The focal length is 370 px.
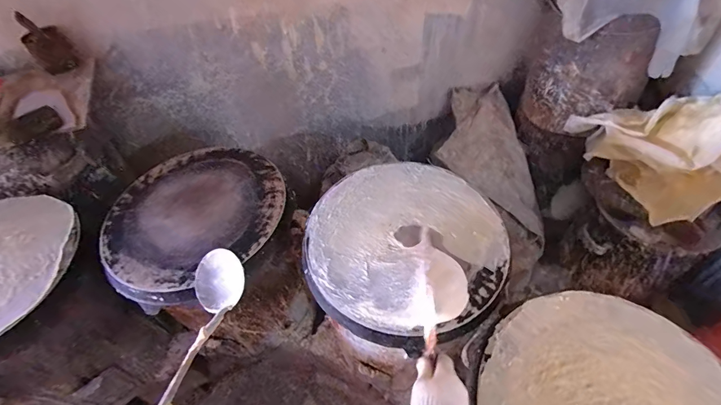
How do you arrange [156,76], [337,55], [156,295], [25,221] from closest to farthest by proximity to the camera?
[156,295]
[25,221]
[156,76]
[337,55]

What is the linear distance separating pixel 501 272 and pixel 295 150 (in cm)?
113.5

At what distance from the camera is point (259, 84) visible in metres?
1.367

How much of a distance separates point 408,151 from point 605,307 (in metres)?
1.210

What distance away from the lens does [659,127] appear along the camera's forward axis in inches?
44.13

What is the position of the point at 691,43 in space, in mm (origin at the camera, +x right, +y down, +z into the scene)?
(947, -455, 1050)

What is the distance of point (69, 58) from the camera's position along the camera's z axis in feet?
3.412

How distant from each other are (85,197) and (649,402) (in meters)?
1.375

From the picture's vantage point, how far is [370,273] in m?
0.681

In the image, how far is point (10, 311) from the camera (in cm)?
67.7

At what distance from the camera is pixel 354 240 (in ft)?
2.393

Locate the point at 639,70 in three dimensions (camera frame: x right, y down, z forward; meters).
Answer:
(0.883, -0.419, 1.164)

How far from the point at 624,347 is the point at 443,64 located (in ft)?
3.978

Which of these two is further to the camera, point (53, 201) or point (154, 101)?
point (154, 101)

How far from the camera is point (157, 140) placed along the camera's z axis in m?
1.356

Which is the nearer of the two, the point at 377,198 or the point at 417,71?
the point at 377,198

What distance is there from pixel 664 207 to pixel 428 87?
0.924 m

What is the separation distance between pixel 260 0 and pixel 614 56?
1124 mm

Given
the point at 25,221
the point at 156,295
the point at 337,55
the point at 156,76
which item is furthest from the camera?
the point at 337,55

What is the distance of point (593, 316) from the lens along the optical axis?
61.9cm

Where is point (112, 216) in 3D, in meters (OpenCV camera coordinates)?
(-0.545, 0.032, 0.808)

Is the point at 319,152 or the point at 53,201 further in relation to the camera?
the point at 319,152

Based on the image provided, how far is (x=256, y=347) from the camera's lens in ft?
3.461
